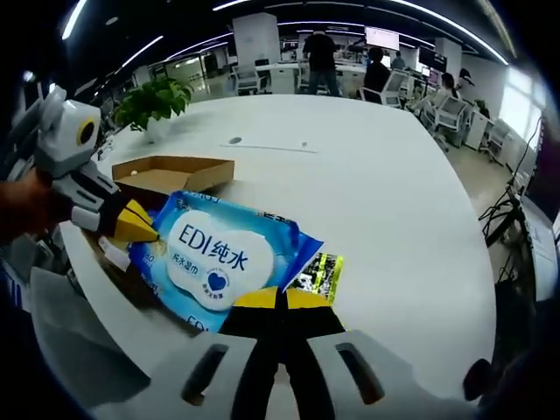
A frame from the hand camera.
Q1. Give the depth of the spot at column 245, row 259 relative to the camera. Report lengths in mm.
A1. Roughly 136 mm.

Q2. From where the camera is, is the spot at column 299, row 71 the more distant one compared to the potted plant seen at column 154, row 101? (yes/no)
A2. Yes

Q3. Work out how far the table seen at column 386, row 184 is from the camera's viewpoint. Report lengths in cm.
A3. Around 34.8 cm.

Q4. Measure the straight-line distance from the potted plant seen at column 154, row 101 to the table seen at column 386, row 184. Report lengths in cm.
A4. They're about 83.6 cm apart.

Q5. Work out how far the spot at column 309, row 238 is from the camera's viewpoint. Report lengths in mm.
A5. It's roughly 131 mm from the lens.

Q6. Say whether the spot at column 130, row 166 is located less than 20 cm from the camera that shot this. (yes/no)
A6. No

